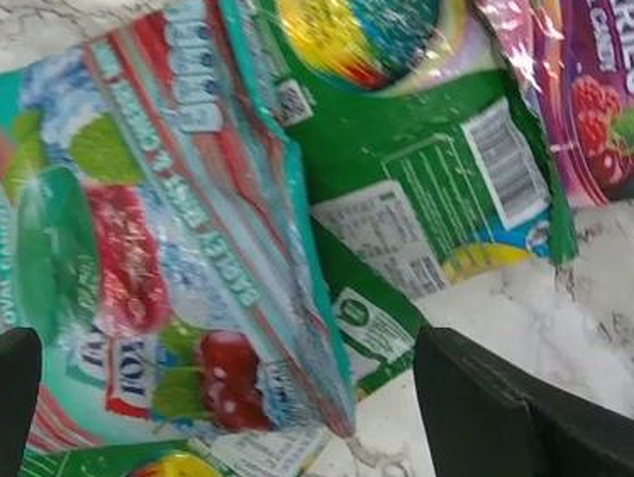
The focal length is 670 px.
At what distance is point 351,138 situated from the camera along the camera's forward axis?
0.664 ft

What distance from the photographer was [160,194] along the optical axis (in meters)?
0.178

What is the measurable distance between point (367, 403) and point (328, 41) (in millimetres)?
141

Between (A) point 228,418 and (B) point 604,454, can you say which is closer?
(B) point 604,454

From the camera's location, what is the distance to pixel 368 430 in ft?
0.870

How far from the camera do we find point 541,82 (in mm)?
216

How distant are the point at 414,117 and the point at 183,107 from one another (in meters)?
0.066

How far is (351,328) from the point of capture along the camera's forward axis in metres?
0.217

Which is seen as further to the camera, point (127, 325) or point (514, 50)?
point (514, 50)

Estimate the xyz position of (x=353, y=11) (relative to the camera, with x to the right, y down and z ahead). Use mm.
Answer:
(10, -63, 190)

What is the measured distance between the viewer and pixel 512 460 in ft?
0.316

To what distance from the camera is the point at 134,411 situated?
18.8 cm

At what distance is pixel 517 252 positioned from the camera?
0.212 metres

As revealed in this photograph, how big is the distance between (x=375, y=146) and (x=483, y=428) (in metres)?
0.111

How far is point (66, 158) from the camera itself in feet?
0.610

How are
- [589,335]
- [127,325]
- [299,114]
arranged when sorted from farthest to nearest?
[589,335], [299,114], [127,325]

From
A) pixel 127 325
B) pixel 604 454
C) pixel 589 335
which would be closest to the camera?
pixel 604 454

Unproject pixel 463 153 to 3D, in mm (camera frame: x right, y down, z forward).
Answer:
(42, -25, 199)

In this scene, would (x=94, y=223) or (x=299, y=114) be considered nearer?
(x=94, y=223)

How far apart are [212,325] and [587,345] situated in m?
0.157

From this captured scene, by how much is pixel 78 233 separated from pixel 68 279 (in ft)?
0.044

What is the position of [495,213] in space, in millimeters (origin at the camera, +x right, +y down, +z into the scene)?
(53, -8, 206)

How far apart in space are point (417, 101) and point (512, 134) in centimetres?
3.1
